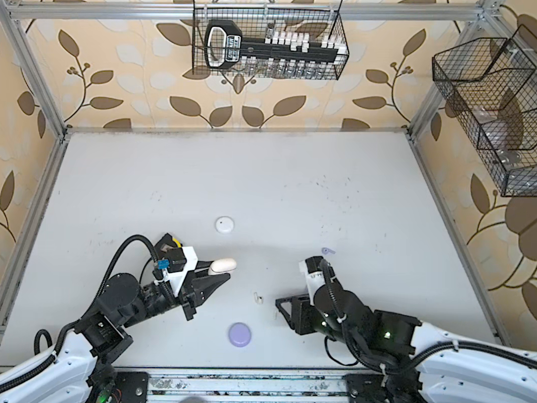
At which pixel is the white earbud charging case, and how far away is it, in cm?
(224, 224), 98.4 cm
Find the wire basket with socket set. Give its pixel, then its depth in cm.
(236, 35), 82.6 cm
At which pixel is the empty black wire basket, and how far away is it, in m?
(508, 87), 0.824 m
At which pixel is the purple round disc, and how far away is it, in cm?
(239, 334), 81.7 cm
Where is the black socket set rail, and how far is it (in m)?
(225, 48), 0.857 m
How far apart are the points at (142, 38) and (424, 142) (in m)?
0.962
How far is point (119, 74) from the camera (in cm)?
109.4
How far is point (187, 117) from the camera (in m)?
1.229
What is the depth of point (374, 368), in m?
0.594
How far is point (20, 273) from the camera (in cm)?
93.8
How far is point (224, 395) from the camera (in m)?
0.760
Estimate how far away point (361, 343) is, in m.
0.612
